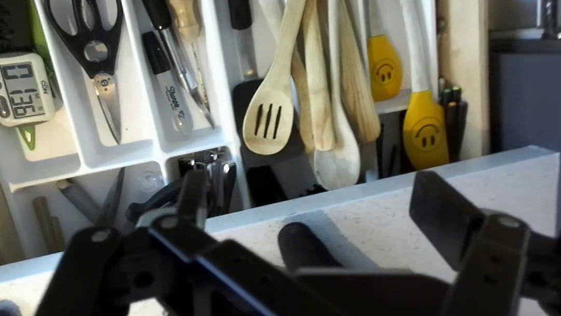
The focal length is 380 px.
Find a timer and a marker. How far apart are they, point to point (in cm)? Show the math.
Timer: at (19, 89), depth ≈ 44.8 cm
Marker: at (168, 85), depth ≈ 48.6 cm
Gap in the image plane ≈ 16.8 cm
Depth gap = 48.6 - 44.8 = 3.8 cm
Distance = √(gap in the image plane² + depth gap²) = √(16.8² + 3.8²) = 17.2 cm
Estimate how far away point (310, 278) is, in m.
0.096
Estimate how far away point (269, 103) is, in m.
0.467
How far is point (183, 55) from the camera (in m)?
0.487
